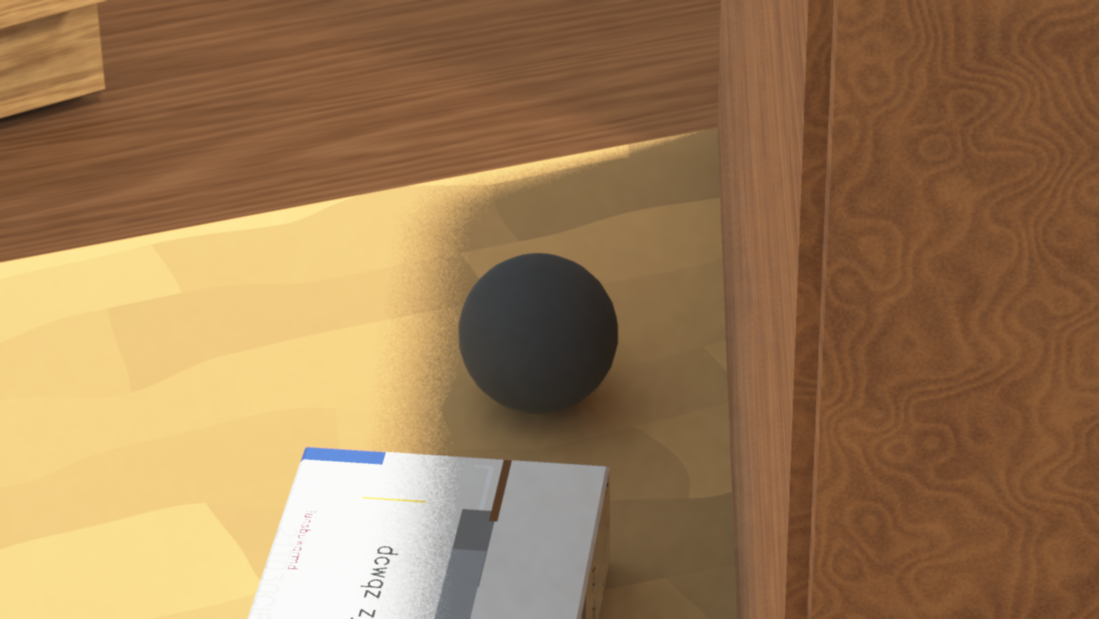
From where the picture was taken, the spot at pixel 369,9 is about 2690 mm away.
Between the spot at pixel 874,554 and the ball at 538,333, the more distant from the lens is the ball at 538,333.
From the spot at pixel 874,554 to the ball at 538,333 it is 292 mm.
